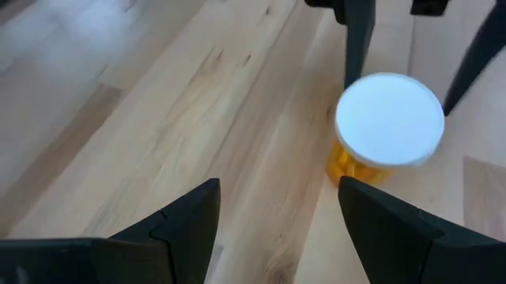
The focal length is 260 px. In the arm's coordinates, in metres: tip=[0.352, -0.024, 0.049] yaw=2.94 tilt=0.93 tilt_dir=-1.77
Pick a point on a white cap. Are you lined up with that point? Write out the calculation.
White cap: pixel (389, 113)
Going straight down, the gripper lands at: (272, 227)
Error right in the image ~ 0.052 m
Error up in the image ~ 0.032 m
Image right, in the arm's axes = (cos(yaw), sin(yaw)) = (cos(2.94), sin(2.94)) = (-0.980, 0.200)
Image up, in the arm's axes = (-sin(yaw), cos(yaw)) = (-0.200, -0.980)
Move = error right * image right + error up * image up = 0.052 * (-0.980, 0.200) + 0.032 * (-0.200, -0.980) = (-0.057, -0.021) m
Goal = tip + move = (0.352, -0.024) + (-0.057, -0.021) = (0.295, -0.045) m
Distance to move = sqrt((-0.057)**2 + (-0.021)**2) = 0.061 m
Lined up (within 0.02 m)? 0.061 >= 0.02, so no
